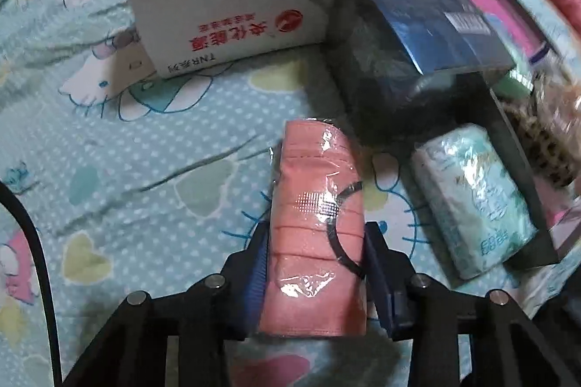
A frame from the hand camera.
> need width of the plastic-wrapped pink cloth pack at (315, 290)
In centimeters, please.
Approximately 3.8cm
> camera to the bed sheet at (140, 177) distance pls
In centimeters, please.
Approximately 10.9cm
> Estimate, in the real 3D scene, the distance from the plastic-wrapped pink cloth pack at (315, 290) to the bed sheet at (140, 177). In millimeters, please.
Approximately 95mm
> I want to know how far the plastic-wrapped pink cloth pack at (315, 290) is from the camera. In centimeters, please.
Approximately 9.1cm
